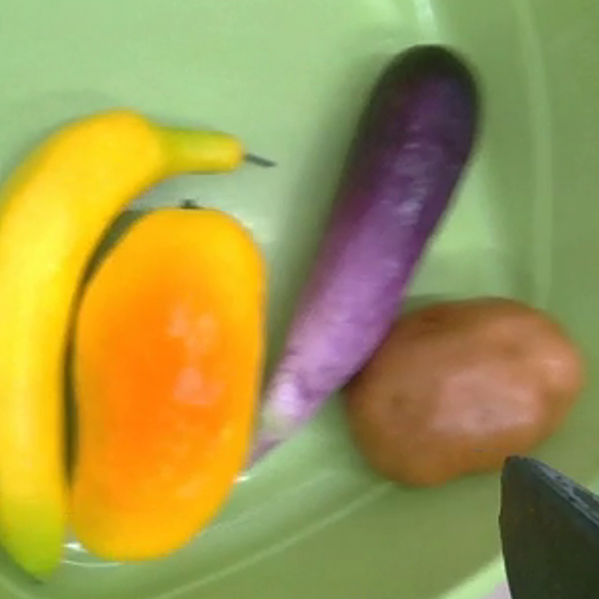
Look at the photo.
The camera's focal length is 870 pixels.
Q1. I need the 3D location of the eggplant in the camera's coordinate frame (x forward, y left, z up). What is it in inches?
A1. [12.1, -1.4, 1.0]

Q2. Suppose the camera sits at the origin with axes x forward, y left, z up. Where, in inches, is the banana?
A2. [10.3, 3.0, 0.1]

